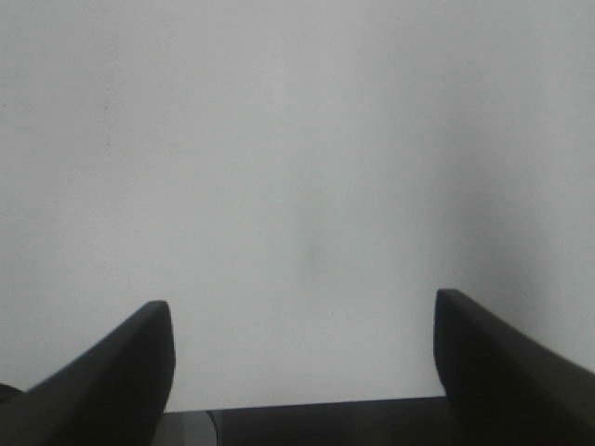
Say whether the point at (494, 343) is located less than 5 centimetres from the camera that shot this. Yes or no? no
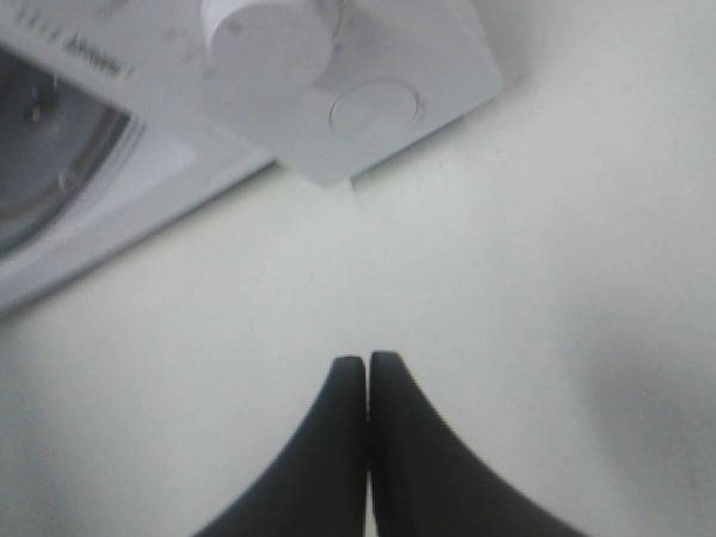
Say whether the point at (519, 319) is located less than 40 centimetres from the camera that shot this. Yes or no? yes
